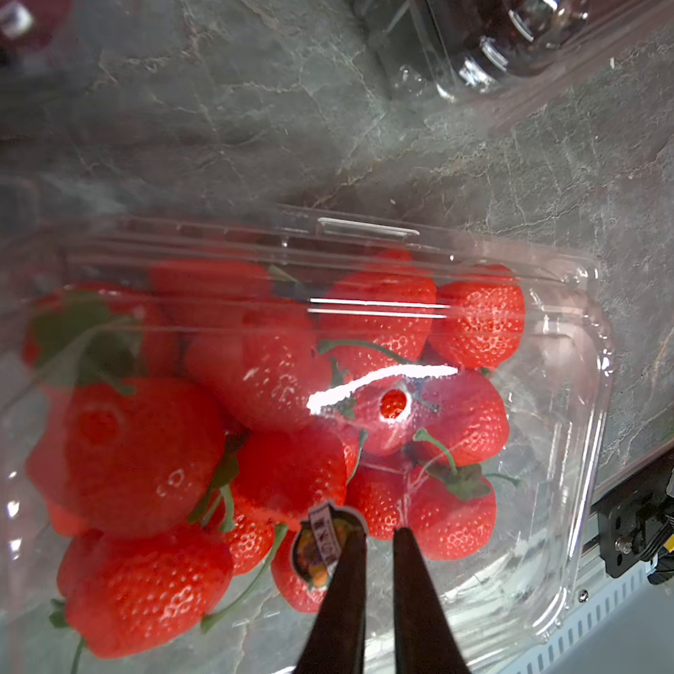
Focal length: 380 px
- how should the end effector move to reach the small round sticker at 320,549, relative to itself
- 15 millimetres to the left, then 0 millimetres down, then 0 millimetres forward.
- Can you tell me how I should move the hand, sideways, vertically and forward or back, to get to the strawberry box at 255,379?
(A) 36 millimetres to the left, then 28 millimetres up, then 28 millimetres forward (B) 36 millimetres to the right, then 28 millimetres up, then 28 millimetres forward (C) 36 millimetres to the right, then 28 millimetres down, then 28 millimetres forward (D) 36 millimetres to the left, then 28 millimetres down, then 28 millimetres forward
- (A) 36 millimetres to the left, then 28 millimetres up, then 28 millimetres forward
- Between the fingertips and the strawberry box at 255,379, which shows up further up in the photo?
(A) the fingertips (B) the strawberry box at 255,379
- (B) the strawberry box at 255,379
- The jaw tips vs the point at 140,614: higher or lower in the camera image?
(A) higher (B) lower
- (A) higher
